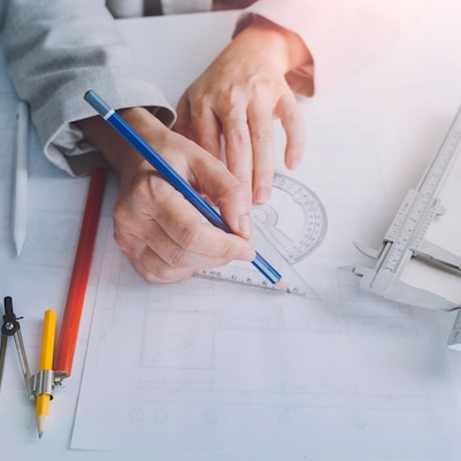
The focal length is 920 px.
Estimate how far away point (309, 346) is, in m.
0.59
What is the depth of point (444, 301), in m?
0.59
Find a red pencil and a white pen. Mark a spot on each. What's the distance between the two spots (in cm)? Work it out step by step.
Red pencil: pixel (79, 275), depth ≈ 62.6 cm
White pen: pixel (21, 178), depth ≈ 68.4 cm
Offset in the image plane ≈ 8.6 cm
Depth offset = 68.4 - 62.6 = 5.8 cm
Distance = √(offset in the image plane² + depth offset²) = √(8.6² + 5.8²) = 10.4 cm
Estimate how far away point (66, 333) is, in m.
0.60
